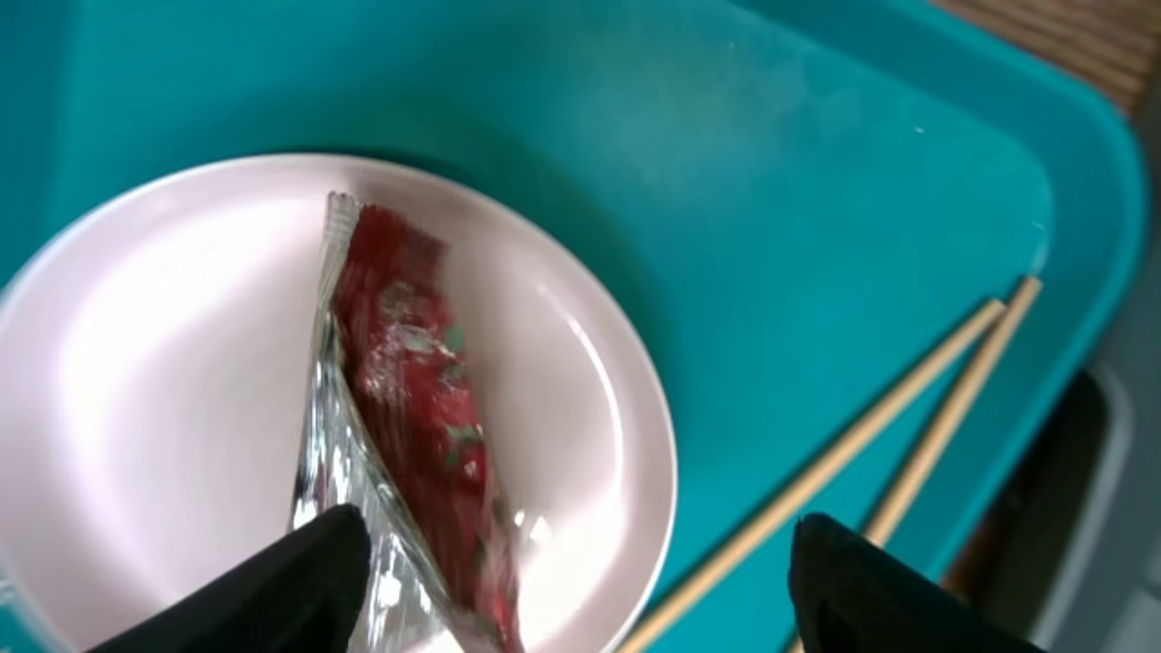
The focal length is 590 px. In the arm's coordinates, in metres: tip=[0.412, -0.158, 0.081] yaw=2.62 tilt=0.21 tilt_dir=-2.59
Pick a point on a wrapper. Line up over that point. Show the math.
Wrapper: pixel (392, 459)
Where the gripper would land: (552, 374)
Offset right in the image: about -0.037 m
Offset up in the image: about -0.008 m
Image right, in the arm's axes = (cos(yaw), sin(yaw)) = (cos(2.62), sin(2.62)) = (-0.867, 0.498)
Image up, in the arm's axes = (-sin(yaw), cos(yaw)) = (-0.498, -0.867)
Move = offset right * image right + offset up * image up = -0.037 * (-0.867, 0.498) + (-0.008) * (-0.498, -0.867) = (0.036, -0.011) m
New position = tip + move = (0.412, -0.158) + (0.036, -0.011) = (0.448, -0.169) m
Distance to move = sqrt(0.036^2 + (-0.011)^2) = 0.038 m
Lined up before the move (within 0.02 m)? 0.038 >= 0.02, so no
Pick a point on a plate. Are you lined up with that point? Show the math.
Plate: pixel (158, 305)
Where the gripper would land: (552, 374)
Offset right in the image: about -0.103 m
Offset up in the image: about 0.022 m
Image right, in the arm's axes = (cos(yaw), sin(yaw)) = (cos(2.62), sin(2.62)) = (-0.867, 0.498)
Image up, in the arm's axes = (-sin(yaw), cos(yaw)) = (-0.498, -0.867)
Move = offset right * image right + offset up * image up = -0.103 * (-0.867, 0.498) + 0.022 * (-0.498, -0.867) = (0.078, -0.070) m
New position = tip + move = (0.412, -0.158) + (0.078, -0.070) = (0.490, -0.228) m
Distance to move = sqrt(0.078^2 + (-0.070)^2) = 0.105 m
Lined up (within 0.02 m)? 0.105 >= 0.02, so no
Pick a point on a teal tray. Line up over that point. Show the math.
Teal tray: pixel (808, 165)
Where the gripper would land: (552, 374)
Offset right in the image: about 0.073 m
Offset up in the image: about 0.059 m
Image right, in the arm's axes = (cos(yaw), sin(yaw)) = (cos(2.62), sin(2.62)) = (-0.867, 0.498)
Image up, in the arm's axes = (-sin(yaw), cos(yaw)) = (-0.498, -0.867)
Move = offset right * image right + offset up * image up = 0.073 * (-0.867, 0.498) + 0.059 * (-0.498, -0.867) = (-0.093, -0.015) m
New position = tip + move = (0.412, -0.158) + (-0.093, -0.015) = (0.319, -0.173) m
Distance to move = sqrt((-0.093)^2 + (-0.015)^2) = 0.094 m
Lined up before the move (within 0.02 m)? 0.094 >= 0.02, so no
